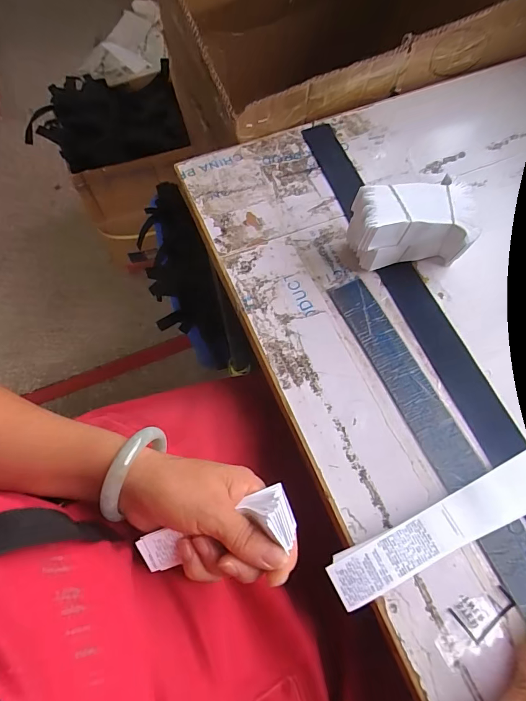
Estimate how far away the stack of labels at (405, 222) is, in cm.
38.6
